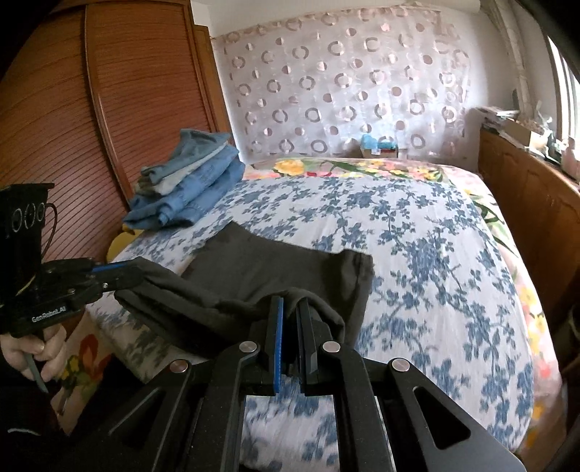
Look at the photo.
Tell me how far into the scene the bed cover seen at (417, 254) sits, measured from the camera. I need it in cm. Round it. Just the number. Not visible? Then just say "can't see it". 28
